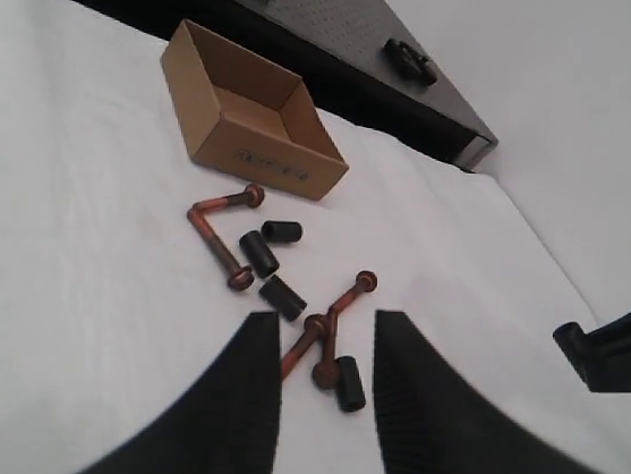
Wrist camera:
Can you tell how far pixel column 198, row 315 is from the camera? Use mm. about 363 mm
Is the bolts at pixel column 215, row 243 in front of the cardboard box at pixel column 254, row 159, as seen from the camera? yes
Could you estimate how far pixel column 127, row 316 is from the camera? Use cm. about 33.0 cm
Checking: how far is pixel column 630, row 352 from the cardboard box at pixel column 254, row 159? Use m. about 0.307 m
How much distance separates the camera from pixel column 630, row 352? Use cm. about 34.3 cm
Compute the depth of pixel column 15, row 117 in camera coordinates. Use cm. about 36.8 cm
